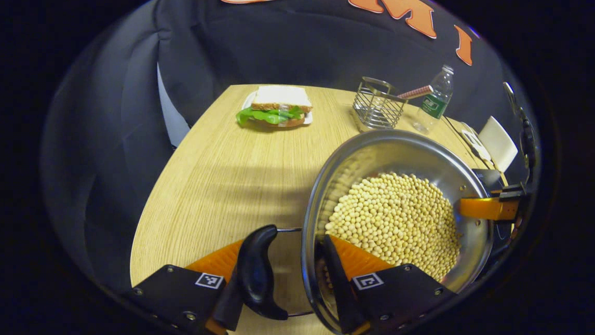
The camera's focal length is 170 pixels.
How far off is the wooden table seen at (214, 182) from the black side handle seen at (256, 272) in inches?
5.9

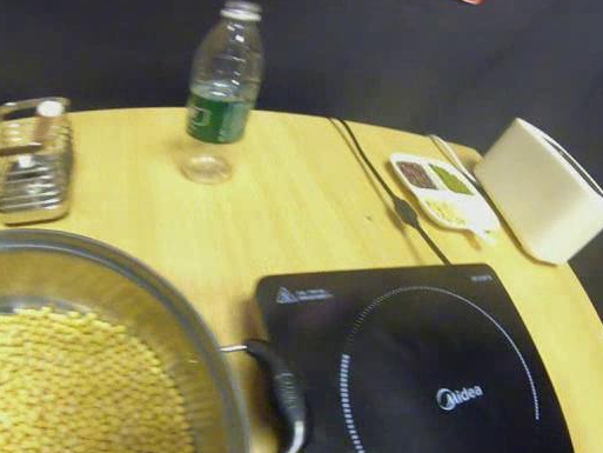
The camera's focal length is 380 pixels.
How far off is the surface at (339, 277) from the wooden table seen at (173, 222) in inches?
6.4

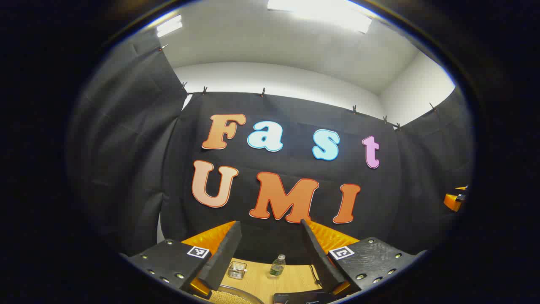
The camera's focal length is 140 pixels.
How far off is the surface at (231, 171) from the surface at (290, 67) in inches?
75.0

